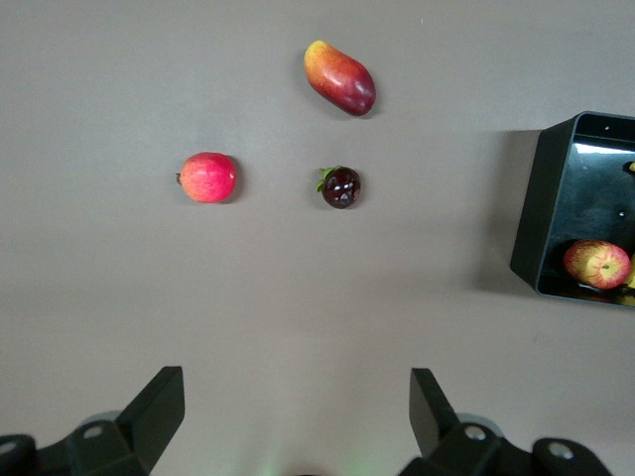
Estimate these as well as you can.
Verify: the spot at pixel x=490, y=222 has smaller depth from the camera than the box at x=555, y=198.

nope

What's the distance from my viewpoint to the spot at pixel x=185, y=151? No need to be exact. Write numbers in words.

six hundred three millimetres

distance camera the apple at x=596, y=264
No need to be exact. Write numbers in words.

five hundred thirty-eight millimetres

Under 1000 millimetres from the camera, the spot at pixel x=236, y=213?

yep

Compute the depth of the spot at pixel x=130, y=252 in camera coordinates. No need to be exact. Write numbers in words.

six hundred thirty-six millimetres

